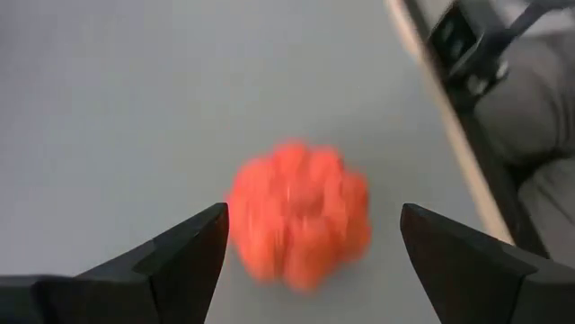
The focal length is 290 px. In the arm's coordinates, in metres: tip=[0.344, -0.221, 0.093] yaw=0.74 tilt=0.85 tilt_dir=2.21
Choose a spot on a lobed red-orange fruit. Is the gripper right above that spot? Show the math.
Lobed red-orange fruit: pixel (299, 224)
Where the gripper would land: (306, 234)
Offset right in the image ≈ -0.002 m
Offset up in the image ≈ 0.005 m
Image right, in the arm's axes = (cos(yaw), sin(yaw)) = (cos(0.74), sin(0.74)) = (0.738, 0.674)
Image up, in the arm's axes = (-sin(yaw), cos(yaw)) = (-0.674, 0.738)
Move = offset right × image right + offset up × image up = -0.002 × (0.738, 0.674) + 0.005 × (-0.674, 0.738) = (-0.005, 0.002) m
Goal = tip + move = (0.344, -0.221) + (-0.005, 0.002) = (0.339, -0.219) m
Distance to move = √((-0.005)² + 0.002²) = 0.005 m
Lined up (within 0.02 m)? 0.005 < 0.02, so yes
